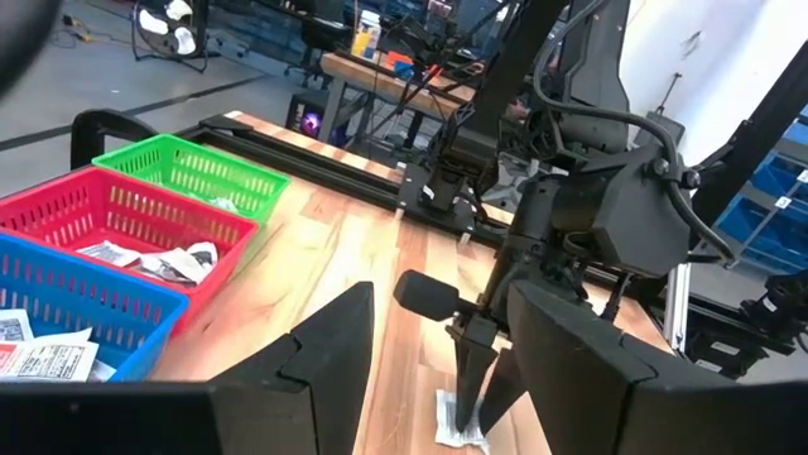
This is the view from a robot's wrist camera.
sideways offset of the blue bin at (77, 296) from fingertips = Left by 22.8 centimetres
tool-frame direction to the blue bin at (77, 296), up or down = Down
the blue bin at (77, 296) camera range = 26.7 centimetres
